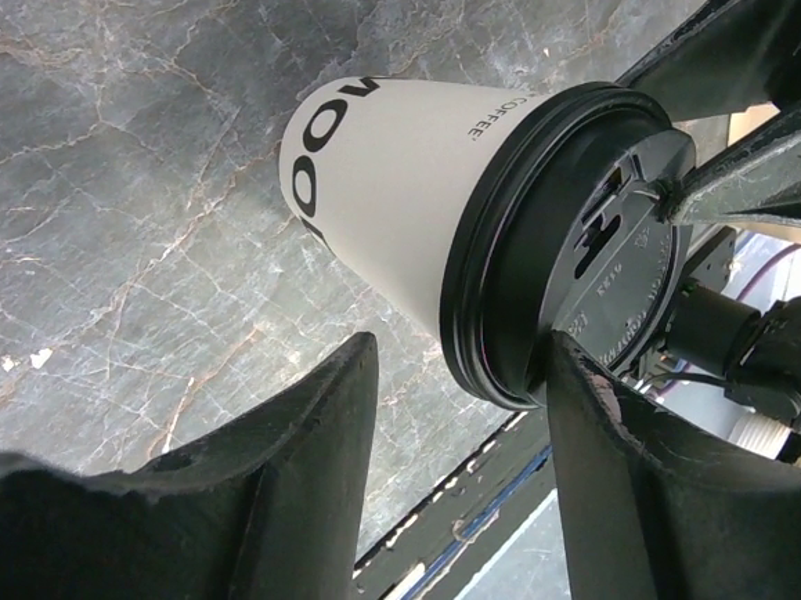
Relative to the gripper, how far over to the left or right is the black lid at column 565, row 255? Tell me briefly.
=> Something like 2.3cm to the right.
